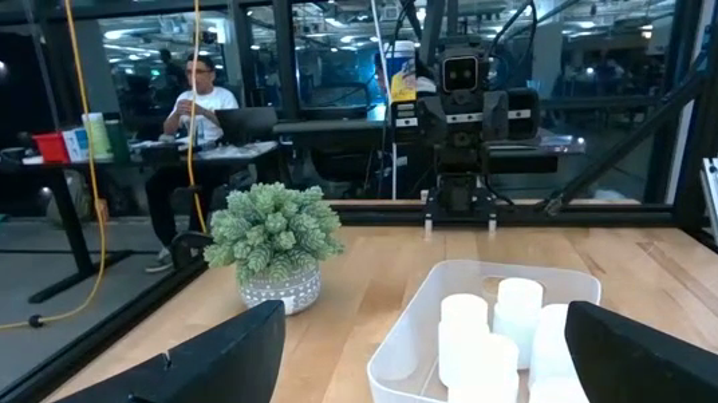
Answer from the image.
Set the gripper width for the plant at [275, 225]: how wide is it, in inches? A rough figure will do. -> around 5 in
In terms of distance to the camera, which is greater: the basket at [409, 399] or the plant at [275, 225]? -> the plant
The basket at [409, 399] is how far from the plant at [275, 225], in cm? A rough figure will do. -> around 24 cm
